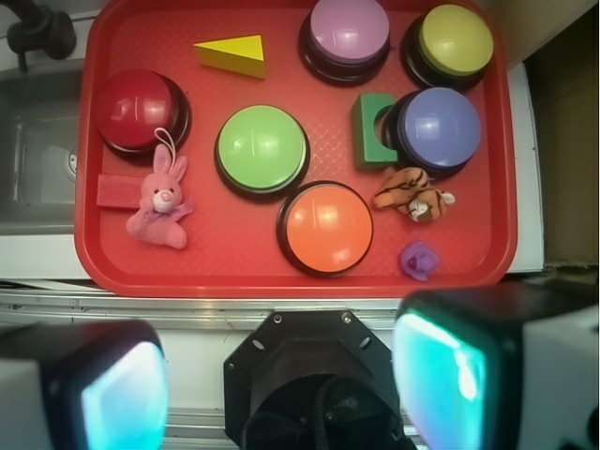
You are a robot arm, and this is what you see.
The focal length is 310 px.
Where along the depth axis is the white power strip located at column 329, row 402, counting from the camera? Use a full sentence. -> I can't spot any white power strip.
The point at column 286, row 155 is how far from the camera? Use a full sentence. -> The camera is separated from the point at column 286, row 155 by 26 cm.
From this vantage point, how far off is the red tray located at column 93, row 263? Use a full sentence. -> The red tray located at column 93, row 263 has a depth from the camera of 27 cm.
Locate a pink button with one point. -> column 348, row 31
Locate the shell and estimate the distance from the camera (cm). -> No shell in view, so I can't say.
